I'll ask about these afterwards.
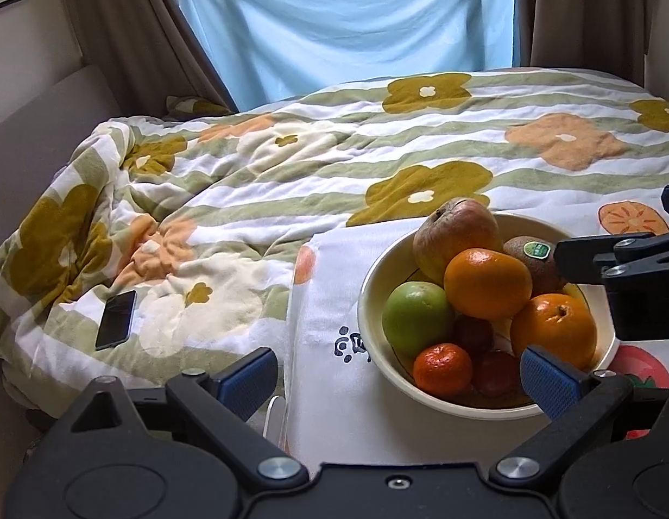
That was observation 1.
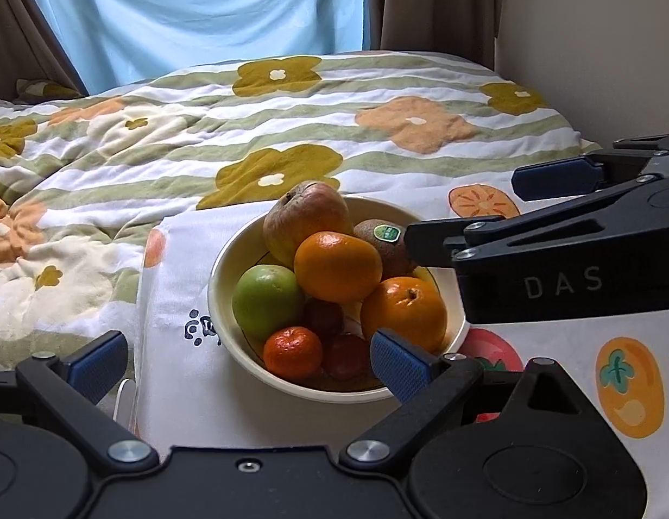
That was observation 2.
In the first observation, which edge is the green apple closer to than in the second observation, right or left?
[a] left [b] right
b
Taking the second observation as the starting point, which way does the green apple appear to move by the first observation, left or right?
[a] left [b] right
b
